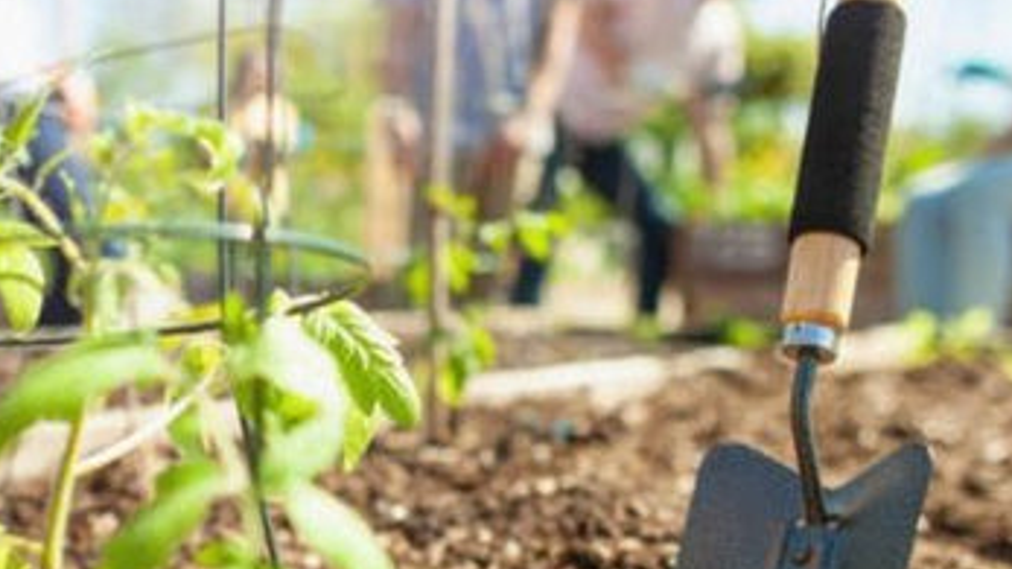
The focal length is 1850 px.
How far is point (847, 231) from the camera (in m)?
0.630
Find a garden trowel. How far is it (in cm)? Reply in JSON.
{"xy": [774, 520], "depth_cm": 65.1}
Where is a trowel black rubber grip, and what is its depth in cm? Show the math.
Location: (850, 121)
Opposite edges: (829, 231), (870, 1)
Apparent size = sqrt((870 - 829)^2 + (231 - 1)^2) = 234 px
Actual size: about 8.0 cm
Depth = focal length * actual size / apparent size = 1850 * 8.0 / 234 = 63.2 cm
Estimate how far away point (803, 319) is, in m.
0.639
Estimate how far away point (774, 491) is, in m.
0.659
